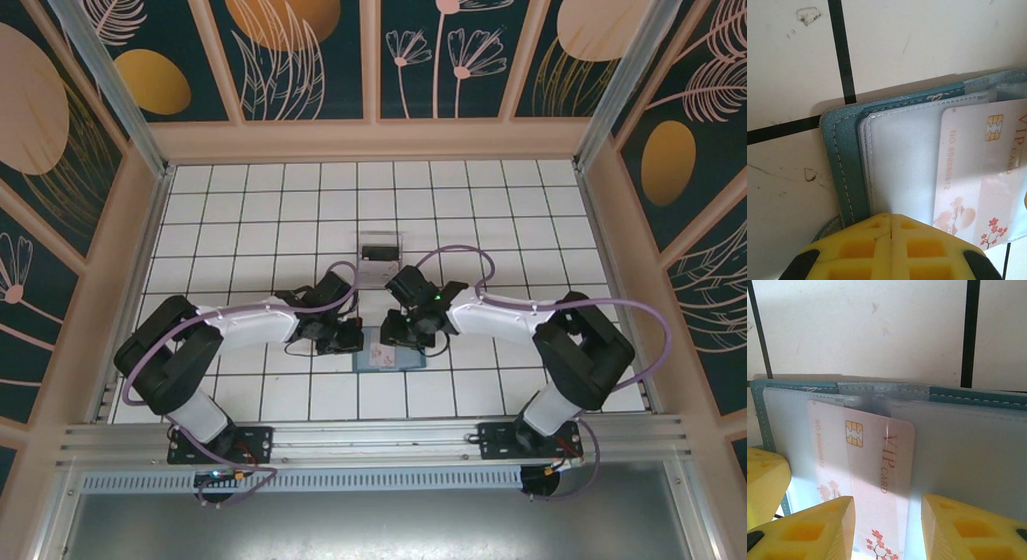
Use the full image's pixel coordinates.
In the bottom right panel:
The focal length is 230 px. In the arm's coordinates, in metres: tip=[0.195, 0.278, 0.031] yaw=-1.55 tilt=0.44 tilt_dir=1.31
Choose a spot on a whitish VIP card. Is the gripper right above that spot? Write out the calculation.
Whitish VIP card: at (866, 455)
Going straight down, the gripper lands at: (897, 493)
Error right in the image ≈ -0.015 m
Error up in the image ≈ 0.016 m
Image right, in the arm's axes = (cos(yaw), sin(yaw)) = (cos(-1.55), sin(-1.55)) = (0.021, -1.000)
Image up, in the arm's axes = (-sin(yaw), cos(yaw)) = (1.000, 0.021)
Move = error right × image right + error up × image up = -0.015 × (0.021, -1.000) + 0.016 × (1.000, 0.021) = (0.016, 0.015) m
Goal = tip + move = (0.195, 0.278) + (0.016, 0.015) = (0.211, 0.293) m
Length of the move = √(0.016² + 0.015²) = 0.022 m
Lined up (within 0.02 m)? 0.022 ≥ 0.02, so no
